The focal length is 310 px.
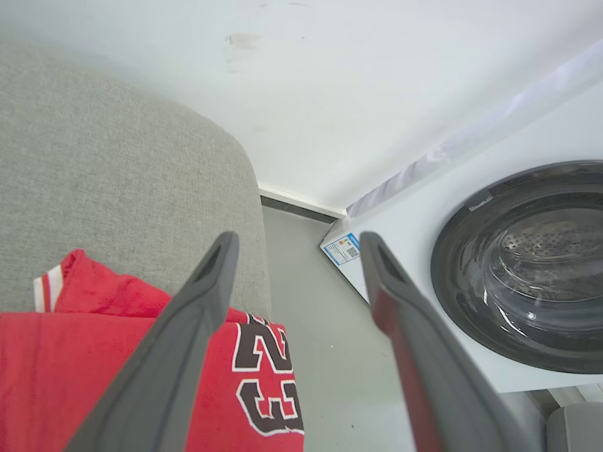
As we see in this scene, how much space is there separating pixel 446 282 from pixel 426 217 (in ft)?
0.50

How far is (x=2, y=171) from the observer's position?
0.19 m

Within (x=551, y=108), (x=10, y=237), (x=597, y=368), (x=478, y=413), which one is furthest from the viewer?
(x=597, y=368)

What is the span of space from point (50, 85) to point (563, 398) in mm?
1596

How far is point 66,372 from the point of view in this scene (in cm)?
14.8

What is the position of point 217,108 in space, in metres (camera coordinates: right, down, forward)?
(-0.150, -0.210, 0.542)

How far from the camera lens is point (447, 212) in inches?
23.35

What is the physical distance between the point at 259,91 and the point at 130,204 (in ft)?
1.18

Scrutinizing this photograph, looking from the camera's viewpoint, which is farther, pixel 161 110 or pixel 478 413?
pixel 161 110

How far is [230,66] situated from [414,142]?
40.8 centimetres

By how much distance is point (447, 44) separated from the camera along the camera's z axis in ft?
1.60

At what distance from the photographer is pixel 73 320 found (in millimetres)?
161

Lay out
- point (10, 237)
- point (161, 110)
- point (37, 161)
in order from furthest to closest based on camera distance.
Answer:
point (161, 110) → point (37, 161) → point (10, 237)

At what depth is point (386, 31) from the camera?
1.518 ft

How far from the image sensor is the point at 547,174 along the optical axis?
1.579ft

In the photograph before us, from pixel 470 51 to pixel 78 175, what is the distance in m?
0.58

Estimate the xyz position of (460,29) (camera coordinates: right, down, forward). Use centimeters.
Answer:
(24.5, -30.5, 46.7)

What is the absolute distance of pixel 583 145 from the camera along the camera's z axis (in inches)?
18.00

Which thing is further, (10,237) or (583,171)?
(583,171)

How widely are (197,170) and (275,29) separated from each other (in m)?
0.27

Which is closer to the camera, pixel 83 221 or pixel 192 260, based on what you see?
pixel 83 221

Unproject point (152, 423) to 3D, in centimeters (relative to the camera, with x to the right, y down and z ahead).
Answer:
(-2.6, 3.5, 5.3)

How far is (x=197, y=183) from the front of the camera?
30.4 centimetres
